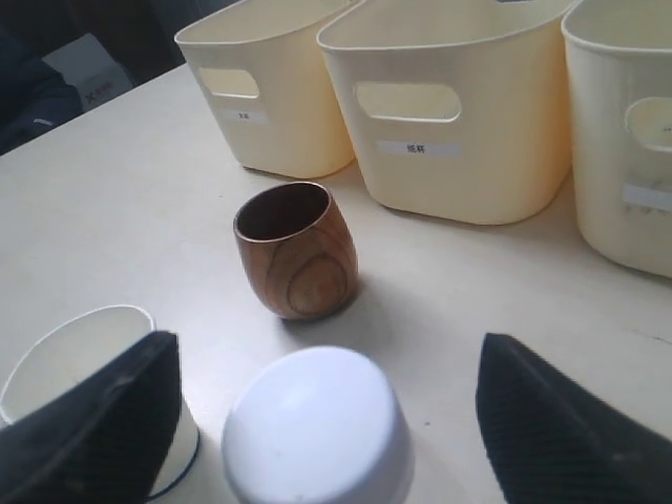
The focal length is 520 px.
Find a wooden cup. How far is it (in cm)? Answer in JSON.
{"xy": [309, 286], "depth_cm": 31.8}
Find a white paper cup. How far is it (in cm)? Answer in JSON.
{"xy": [87, 341], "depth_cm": 28.4}
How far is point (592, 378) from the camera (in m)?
0.267
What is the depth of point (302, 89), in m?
0.442
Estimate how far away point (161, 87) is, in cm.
91.9
